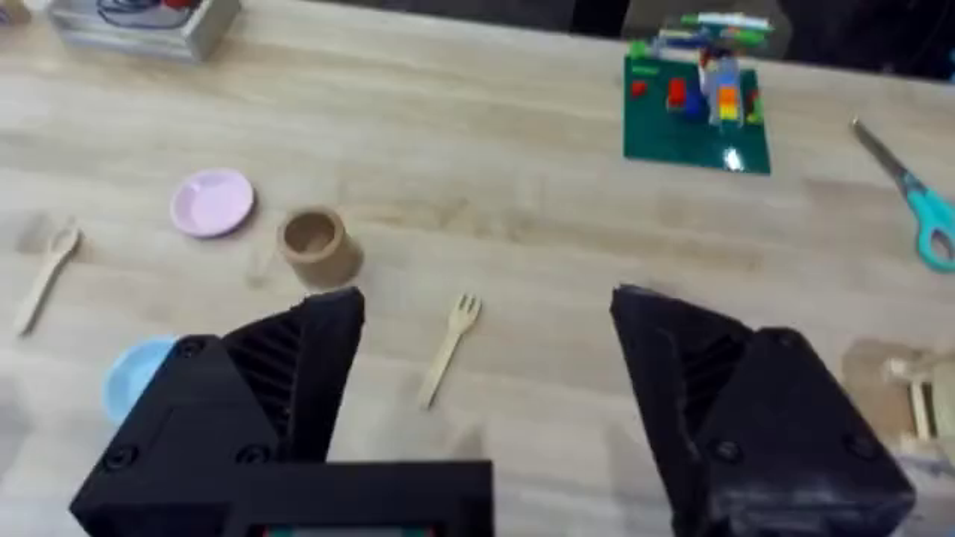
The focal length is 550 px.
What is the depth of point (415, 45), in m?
0.672
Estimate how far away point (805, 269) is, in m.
0.539
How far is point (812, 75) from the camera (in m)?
0.672
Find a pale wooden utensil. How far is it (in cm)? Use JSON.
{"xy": [463, 318], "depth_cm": 50.0}
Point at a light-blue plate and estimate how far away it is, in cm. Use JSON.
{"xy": [130, 373], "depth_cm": 46.7}
